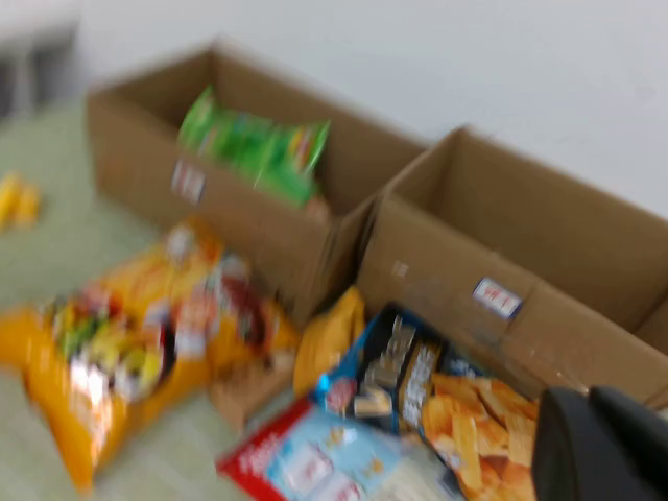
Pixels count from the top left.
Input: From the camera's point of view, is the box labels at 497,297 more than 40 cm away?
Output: yes
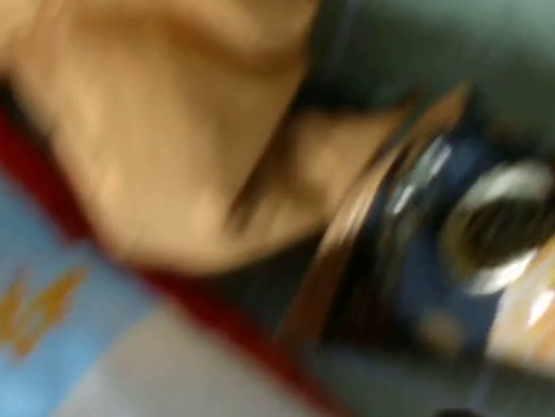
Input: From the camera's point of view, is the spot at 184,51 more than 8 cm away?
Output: yes
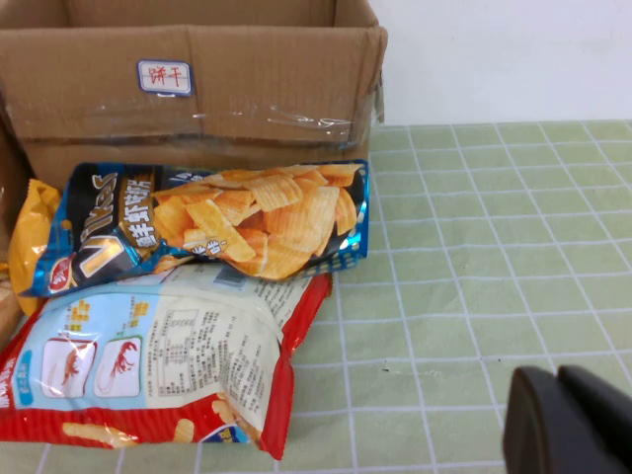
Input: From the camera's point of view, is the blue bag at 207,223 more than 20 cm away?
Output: yes
